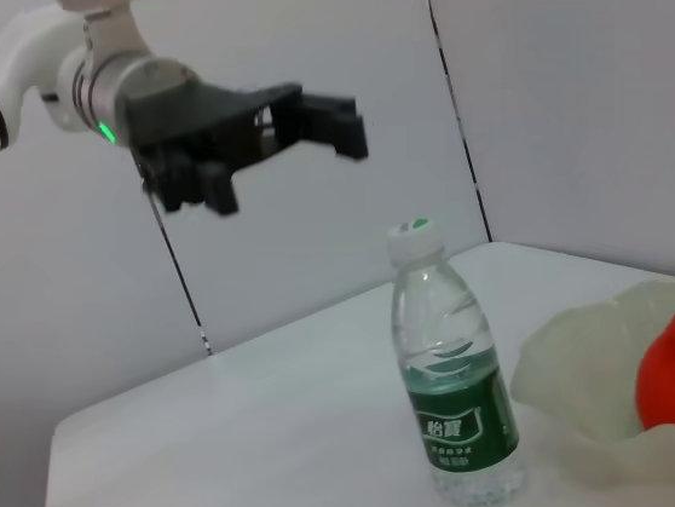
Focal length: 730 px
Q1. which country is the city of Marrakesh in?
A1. Morocco

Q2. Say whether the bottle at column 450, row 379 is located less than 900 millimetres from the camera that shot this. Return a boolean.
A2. True

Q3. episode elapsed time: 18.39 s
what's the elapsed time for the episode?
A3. 18.39 s

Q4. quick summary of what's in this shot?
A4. A robot arm with a black gripper hangs over a white table holding a green-labelled water bottle and a pale dish with something red in it.

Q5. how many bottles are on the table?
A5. There is one bottle.

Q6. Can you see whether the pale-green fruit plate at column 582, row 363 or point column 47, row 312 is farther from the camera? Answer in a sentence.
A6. Of the pale-green fruit plate at column 582, row 363 and point column 47, row 312, the more remote from the camera is point column 47, row 312.

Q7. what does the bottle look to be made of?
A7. Clear plastic

